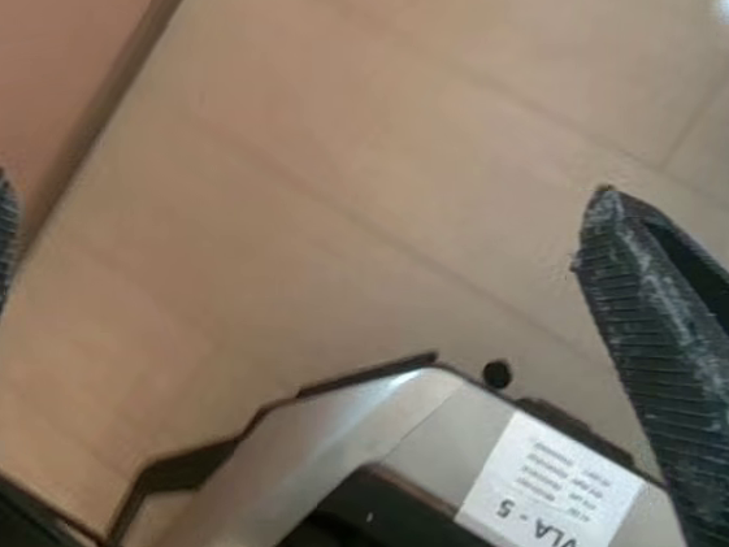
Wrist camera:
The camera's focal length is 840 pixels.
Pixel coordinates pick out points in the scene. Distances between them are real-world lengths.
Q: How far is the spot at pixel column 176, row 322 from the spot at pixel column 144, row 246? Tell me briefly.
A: I get 0.106 m.
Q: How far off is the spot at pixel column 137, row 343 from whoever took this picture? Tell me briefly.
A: Maybe 1.041 m.
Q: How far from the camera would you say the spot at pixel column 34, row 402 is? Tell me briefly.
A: Close to 1.073 m.
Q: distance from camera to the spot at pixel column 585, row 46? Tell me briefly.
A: It's 0.928 m away.
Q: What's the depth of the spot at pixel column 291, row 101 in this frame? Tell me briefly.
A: Approximately 0.995 m.
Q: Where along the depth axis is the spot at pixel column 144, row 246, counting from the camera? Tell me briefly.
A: It's 1.039 m away.
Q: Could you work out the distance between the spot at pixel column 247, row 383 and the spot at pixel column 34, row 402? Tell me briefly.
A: It's about 0.307 m.
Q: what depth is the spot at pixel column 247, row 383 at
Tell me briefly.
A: 1.005 m.
